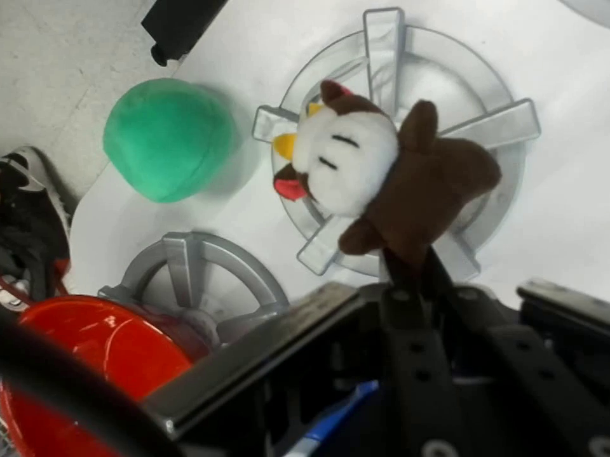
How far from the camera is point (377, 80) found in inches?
9.24

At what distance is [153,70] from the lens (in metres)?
0.808

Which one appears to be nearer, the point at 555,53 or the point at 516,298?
the point at 555,53

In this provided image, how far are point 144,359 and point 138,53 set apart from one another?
0.644 meters

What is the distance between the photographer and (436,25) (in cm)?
22.8

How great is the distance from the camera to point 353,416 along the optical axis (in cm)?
8.7

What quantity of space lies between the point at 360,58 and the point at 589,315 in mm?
175

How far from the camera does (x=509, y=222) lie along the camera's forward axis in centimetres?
24.1

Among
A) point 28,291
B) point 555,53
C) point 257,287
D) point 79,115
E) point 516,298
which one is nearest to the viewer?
point 555,53

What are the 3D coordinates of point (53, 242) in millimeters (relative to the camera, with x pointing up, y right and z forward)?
(-29, -505, 968)

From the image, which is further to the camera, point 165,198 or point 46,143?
point 46,143

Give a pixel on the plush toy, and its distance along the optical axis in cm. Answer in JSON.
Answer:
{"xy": [394, 179], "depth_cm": 15.5}

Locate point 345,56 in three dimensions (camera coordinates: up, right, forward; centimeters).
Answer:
(9.0, 2.2, 24.3)

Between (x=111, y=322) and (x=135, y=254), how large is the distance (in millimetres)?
49

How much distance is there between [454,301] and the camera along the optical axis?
123mm

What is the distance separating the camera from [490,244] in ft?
0.811

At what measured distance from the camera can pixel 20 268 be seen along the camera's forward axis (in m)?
0.957

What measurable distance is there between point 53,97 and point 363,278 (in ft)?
2.777
